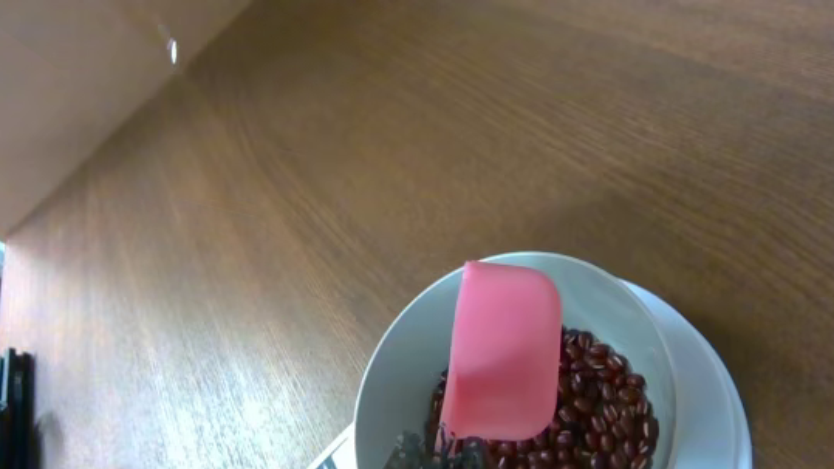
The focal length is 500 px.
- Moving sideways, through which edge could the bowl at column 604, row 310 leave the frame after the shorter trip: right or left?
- Right.
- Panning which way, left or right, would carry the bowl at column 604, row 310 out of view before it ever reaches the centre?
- Left.
